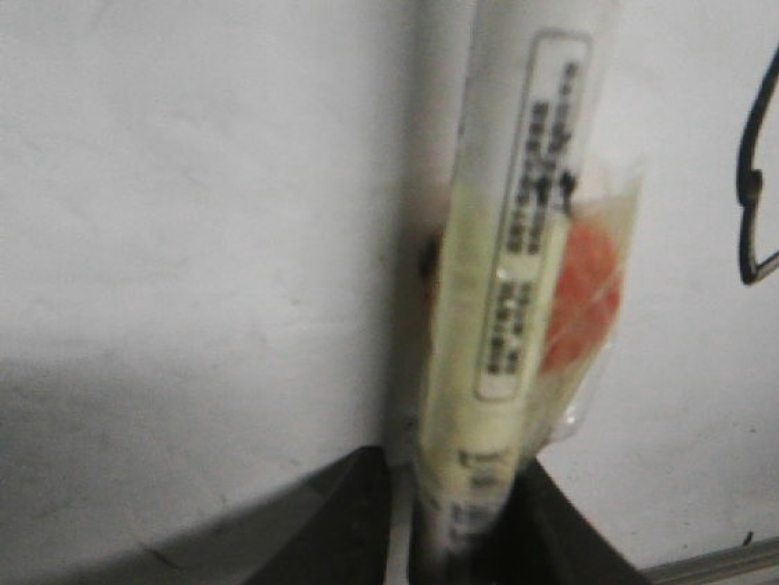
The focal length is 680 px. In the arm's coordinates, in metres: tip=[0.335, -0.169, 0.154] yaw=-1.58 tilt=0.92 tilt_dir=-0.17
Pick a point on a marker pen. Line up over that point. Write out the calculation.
Marker pen: pixel (514, 304)
Spot straight below the gripper: (442, 499)
Offset right in the image: about -0.002 m
Offset up in the image: about 0.012 m
Image right, in the arm's axes = (cos(yaw), sin(yaw)) = (cos(-1.58), sin(-1.58)) = (-0.009, -1.000)
Image up, in the arm's axes = (-sin(yaw), cos(yaw)) = (1.000, -0.009)
Move = offset right * image right + offset up * image up = -0.002 * (-0.009, -1.000) + 0.012 * (1.000, -0.009) = (0.012, 0.002) m
Goal = tip + move = (0.335, -0.169) + (0.012, 0.002) = (0.347, -0.167) m
Distance to move = sqrt(0.012^2 + 0.002^2) = 0.012 m
Lined up already (within 0.02 m)? 0.012 < 0.02, so yes
